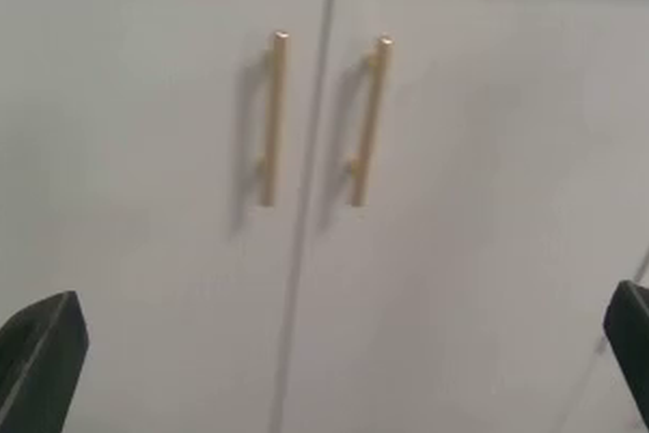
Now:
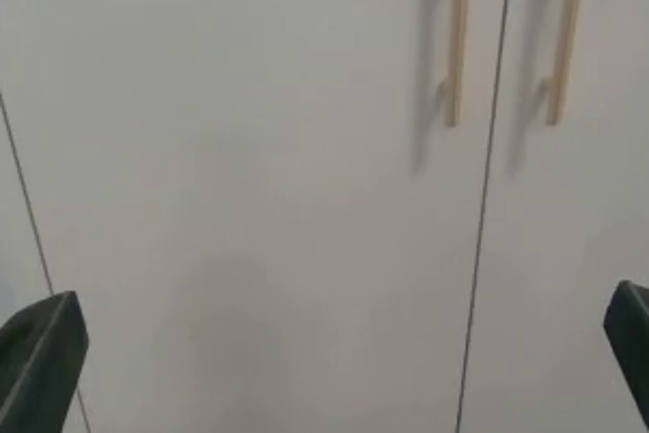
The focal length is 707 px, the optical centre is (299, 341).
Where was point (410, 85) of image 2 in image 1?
[228, 162]
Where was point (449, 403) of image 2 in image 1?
[265, 414]
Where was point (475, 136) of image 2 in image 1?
[288, 205]
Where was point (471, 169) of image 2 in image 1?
[284, 231]
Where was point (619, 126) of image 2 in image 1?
[413, 199]
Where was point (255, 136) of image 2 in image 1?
[77, 202]
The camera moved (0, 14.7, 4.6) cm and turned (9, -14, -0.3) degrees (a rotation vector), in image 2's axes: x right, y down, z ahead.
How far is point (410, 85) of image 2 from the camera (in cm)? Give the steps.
Same point in image 1: (228, 162)
Lens distortion: small
With the camera's turn undone = (228, 162) rotated by (-9, 14, 0.3) degrees = (402, 277)
Parallax in y = 277 − 85 = 192 px
Pixels from centre = 277 − 341 = -64 px
Depth = (focal length × move down − pixels from centre × move ahead) ÷ parallax = (707 × 14.7 − (-64) × 4.6) ÷ 192 = (10392.9 − (-294.4)) ÷ 192 = 10687.3 ÷ 192 = 55.7 cm
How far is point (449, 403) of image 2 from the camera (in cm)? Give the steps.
Same point in image 1: (265, 414)
Lens distortion: small
With the camera's turn undone = (265, 414) rotated by (-9, 14, 0.3) degrees = (441, 532)
Parallax in y = 532 − 403 = 129 px
Pixels from centre = 532 − 341 = 191 px
Depth = (focal length × move down − pixels from centre × move ahead) ÷ parallax = (707 × 14.7 − 191 × 4.6) ÷ 129 = (10392.9 − 878.6) ÷ 129 = 9514.3 ÷ 129 = 73.8 cm
